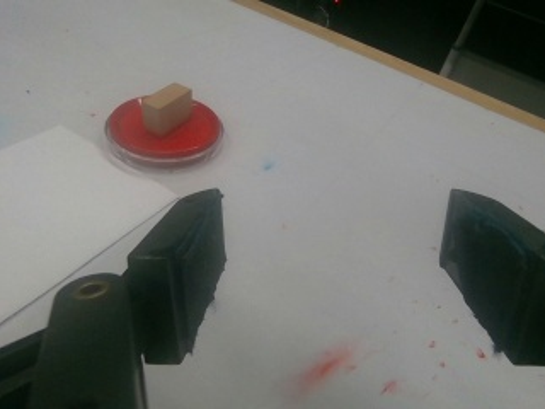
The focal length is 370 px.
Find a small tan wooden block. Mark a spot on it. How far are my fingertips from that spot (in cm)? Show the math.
Where the fingertips would meet: at (333, 232), depth ≈ 11.2 cm
Small tan wooden block: at (167, 104), depth ≈ 24.3 cm
Ahead = object depth - fingertip depth = 24.3 - 11.2 = 13.1 cm
Right of the fingertips ≈ -9.8 cm
Down from the fingertips ≈ -7.5 cm
Total distance = √(ahead² + right² + down²) = √(13.1² + (-9.8)² + (-7.5)²) = 18.0 cm
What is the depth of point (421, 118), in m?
0.379
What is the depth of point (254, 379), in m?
0.166
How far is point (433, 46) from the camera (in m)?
1.603
